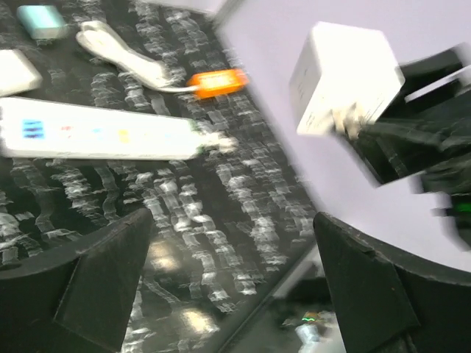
A horizontal scan of the image sees the white charger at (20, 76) before the white plug adapter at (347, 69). At which edge, left or right, does the scan finish? Answer in JSON.
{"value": "right"}
Compared with the left side of the image, does the right side show more or less of the white plug adapter? Answer in JSON.
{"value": "more"}
If they were matching objects, which would take up fewer pixels in this wrist-camera shot, the white charger or the white plug adapter? Answer in JSON.
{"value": "the white charger"}
If you pull the white charger toward the centre of the photo, on which side of it are you, left or right? Answer in JSON.
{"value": "right"}
